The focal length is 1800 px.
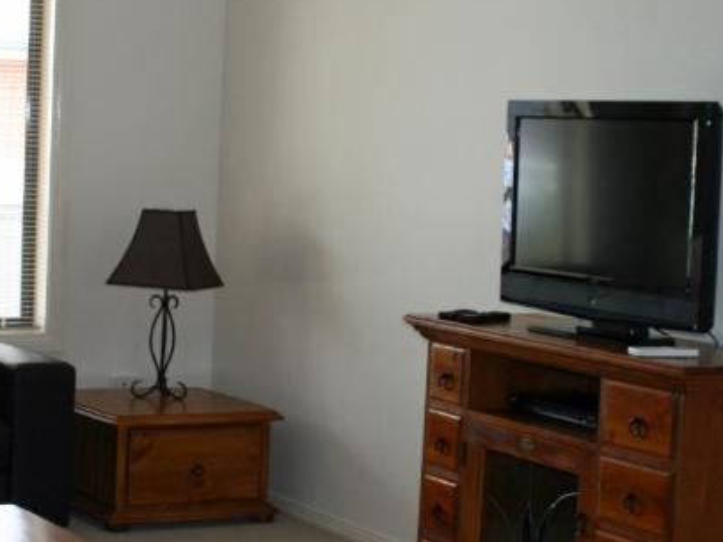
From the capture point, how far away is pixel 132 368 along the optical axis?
23.8 feet

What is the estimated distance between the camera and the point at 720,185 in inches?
177

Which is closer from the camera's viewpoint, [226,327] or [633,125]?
[633,125]

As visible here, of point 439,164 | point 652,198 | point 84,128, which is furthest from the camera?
point 84,128

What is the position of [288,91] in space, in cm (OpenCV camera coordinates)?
(-28, -68, 685)

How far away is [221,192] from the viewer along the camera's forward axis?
732 centimetres

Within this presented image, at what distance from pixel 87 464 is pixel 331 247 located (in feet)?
3.88

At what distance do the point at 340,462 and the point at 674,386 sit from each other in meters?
2.42

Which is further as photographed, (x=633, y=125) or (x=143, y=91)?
(x=143, y=91)

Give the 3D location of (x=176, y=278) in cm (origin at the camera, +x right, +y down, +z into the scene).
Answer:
(-67, 3, 653)

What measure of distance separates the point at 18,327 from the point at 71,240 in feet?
1.33

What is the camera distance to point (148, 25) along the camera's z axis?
717cm

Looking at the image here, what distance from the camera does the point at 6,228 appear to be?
7.04m

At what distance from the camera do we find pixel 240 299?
718cm

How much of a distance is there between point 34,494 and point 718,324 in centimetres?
239

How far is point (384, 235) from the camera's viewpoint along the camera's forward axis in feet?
20.5

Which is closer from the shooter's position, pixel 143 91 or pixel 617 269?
pixel 617 269

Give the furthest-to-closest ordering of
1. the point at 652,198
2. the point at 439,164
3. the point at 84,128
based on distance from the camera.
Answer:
the point at 84,128, the point at 439,164, the point at 652,198

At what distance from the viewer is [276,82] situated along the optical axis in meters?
6.93

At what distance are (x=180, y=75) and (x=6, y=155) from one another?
776mm

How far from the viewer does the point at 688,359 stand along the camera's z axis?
14.2ft

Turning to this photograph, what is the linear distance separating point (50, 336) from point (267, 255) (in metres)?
0.93

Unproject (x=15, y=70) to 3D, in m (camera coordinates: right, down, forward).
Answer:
(-1.35, -0.78, 6.99)
